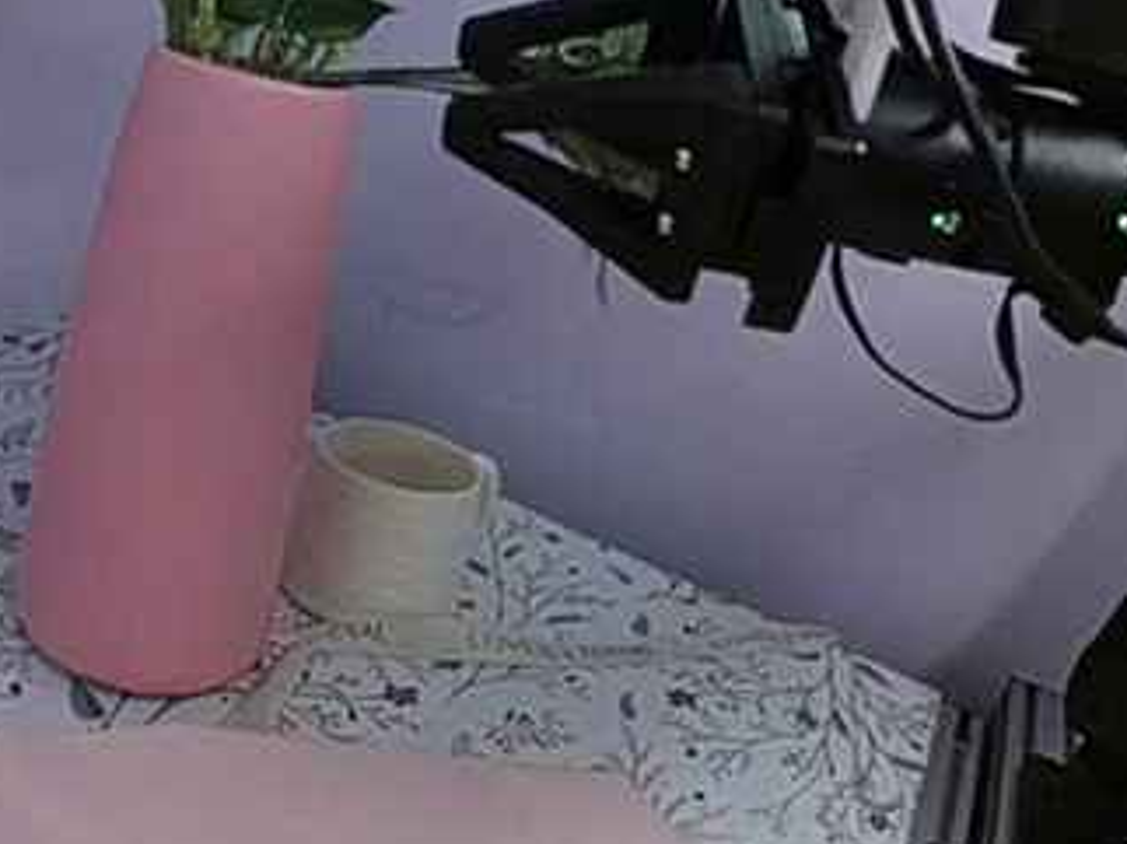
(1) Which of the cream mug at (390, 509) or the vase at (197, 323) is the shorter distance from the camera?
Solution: That's the vase.
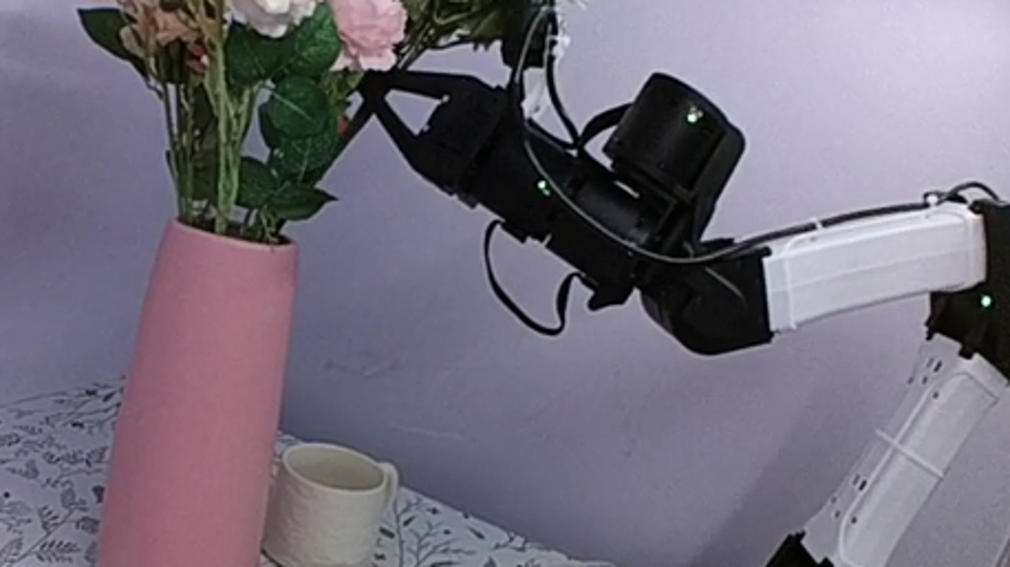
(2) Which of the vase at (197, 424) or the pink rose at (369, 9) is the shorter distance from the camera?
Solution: That's the pink rose.
